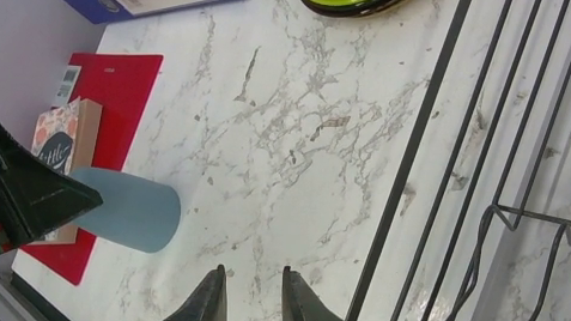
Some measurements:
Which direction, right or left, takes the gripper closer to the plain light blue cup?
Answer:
Left
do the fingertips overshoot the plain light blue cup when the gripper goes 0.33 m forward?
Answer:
Yes
